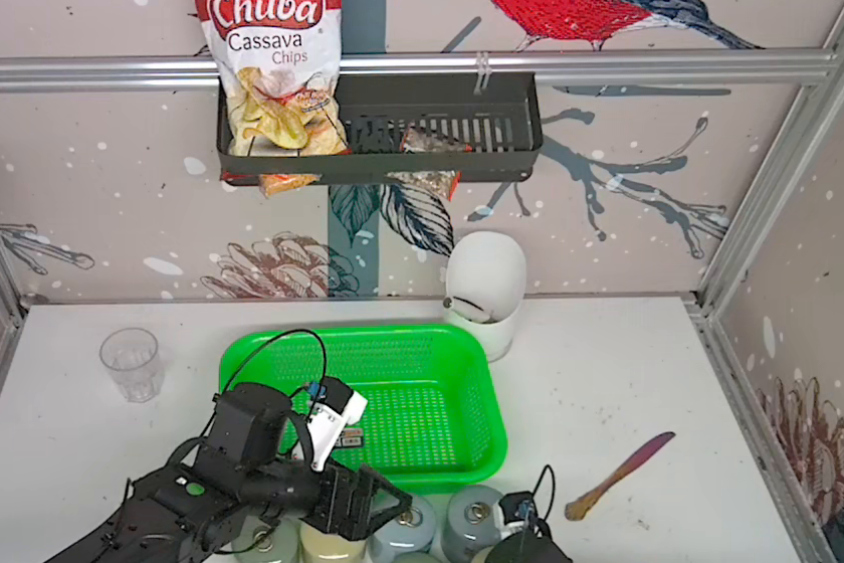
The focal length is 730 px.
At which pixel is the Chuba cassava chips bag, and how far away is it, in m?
(283, 92), 0.873 m
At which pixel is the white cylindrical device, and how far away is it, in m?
(488, 271), 1.091 m
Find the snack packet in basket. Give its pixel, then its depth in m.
(414, 141), 0.925 m
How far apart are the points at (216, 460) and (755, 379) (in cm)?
94.0
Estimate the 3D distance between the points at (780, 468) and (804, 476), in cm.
3.3
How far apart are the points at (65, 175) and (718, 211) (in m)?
1.03
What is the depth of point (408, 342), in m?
1.07
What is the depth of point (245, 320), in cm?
122.0
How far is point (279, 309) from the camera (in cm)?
125.1
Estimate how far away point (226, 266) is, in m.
1.23
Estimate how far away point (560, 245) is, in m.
1.22
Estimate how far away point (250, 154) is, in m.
0.89
